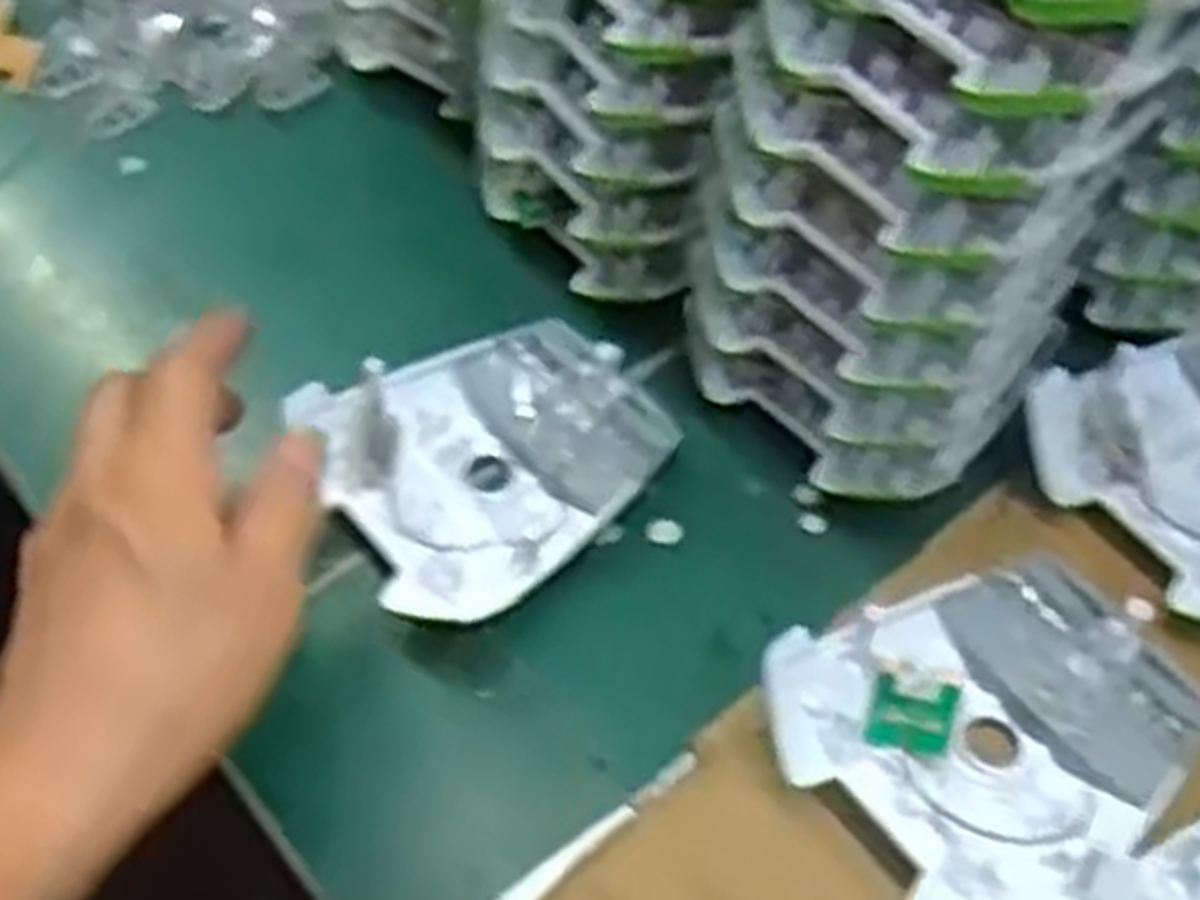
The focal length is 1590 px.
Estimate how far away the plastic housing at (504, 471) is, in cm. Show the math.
Opposite edges: (283, 423), (678, 426)
True size ≈ 12.7 cm
Size in the image = √((678 - 283)² + (426 - 423)²) = 395 px
Depth = focal length × true size / size in the image = 1590 × 12.7 / 395 = 51.1 cm
